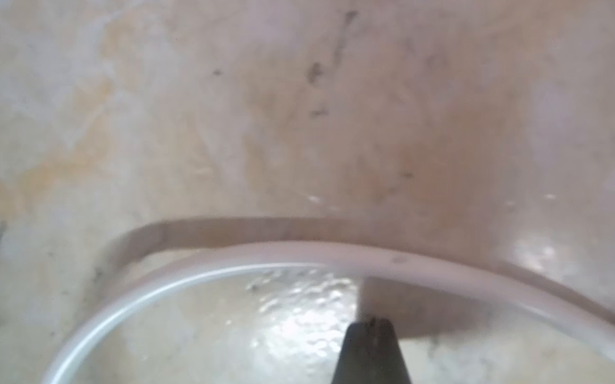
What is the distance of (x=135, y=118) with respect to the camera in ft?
0.34

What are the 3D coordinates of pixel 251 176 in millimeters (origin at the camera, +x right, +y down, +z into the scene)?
(-14, -4, 100)

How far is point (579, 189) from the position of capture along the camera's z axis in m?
0.07

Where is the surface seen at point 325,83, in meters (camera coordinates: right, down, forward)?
(0.005, -0.025, 0.085)

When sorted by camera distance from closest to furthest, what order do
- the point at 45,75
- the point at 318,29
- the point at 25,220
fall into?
the point at 318,29 → the point at 45,75 → the point at 25,220

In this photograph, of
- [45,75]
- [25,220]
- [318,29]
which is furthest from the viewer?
[25,220]

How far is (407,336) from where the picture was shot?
0.10 m

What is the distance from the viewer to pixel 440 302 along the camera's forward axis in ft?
0.31

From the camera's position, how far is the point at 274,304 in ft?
0.37

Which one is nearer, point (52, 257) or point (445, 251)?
point (445, 251)

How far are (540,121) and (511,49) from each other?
17 mm

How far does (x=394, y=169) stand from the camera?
8.7 cm

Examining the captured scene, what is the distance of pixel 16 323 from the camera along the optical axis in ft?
0.48

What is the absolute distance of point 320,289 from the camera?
105mm

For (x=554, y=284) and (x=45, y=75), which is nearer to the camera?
(x=554, y=284)

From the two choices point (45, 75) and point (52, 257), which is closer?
point (45, 75)

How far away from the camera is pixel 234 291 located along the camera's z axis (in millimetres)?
115

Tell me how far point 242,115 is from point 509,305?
0.08 m

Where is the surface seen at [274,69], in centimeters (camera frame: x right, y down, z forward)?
(-0.8, -2.9, 8.8)

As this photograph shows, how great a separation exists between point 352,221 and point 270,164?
26mm

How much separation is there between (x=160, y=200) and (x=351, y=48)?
2.71 inches

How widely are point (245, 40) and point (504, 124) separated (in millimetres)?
65
